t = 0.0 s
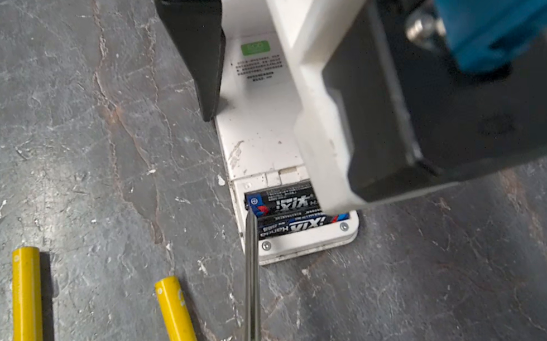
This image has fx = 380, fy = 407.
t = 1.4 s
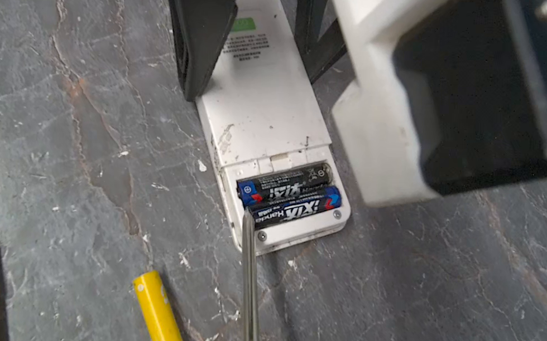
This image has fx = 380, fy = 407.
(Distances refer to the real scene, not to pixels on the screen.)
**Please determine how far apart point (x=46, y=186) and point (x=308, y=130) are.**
~115 millimetres.

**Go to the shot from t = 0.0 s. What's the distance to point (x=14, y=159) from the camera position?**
~179 millimetres.

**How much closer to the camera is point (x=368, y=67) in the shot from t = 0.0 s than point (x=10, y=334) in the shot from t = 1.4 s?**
61 millimetres.

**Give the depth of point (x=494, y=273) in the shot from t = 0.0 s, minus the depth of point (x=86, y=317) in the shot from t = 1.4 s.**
48 millimetres.

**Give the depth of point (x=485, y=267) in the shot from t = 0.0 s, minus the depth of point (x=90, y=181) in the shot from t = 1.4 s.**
31 millimetres.

